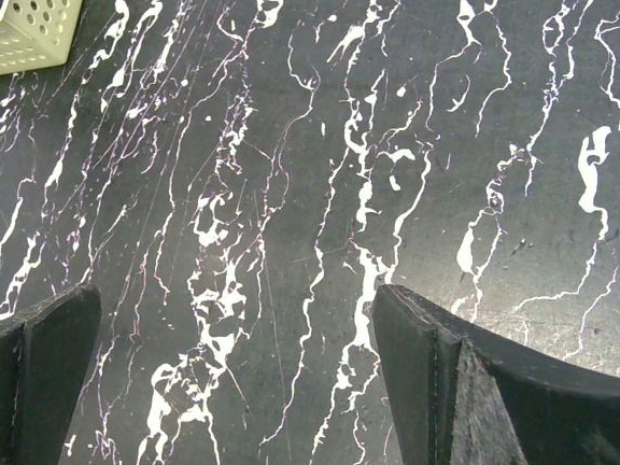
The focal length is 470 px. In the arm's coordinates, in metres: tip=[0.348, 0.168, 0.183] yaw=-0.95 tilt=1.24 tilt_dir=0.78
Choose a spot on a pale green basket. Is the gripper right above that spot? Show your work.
Pale green basket: at (14, 41)
Where the gripper would land: (356, 344)
Error right in the image ≈ -0.296 m
Error up in the image ≈ 0.298 m
Image right, in the arm's axes = (cos(yaw), sin(yaw)) = (cos(-0.95), sin(-0.95)) = (0.582, -0.813)
Image up, in the arm's axes = (-sin(yaw), cos(yaw)) = (0.813, 0.582)
Move = error right × image right + error up × image up = -0.296 × (0.582, -0.813) + 0.298 × (0.813, 0.582) = (0.070, 0.414) m
Target = tip + move = (0.348, 0.168) + (0.070, 0.414) = (0.418, 0.582) m
Distance to move = √(0.070² + 0.414²) = 0.420 m
Lined up (within 0.02 m)? 0.420 ≥ 0.02, so no
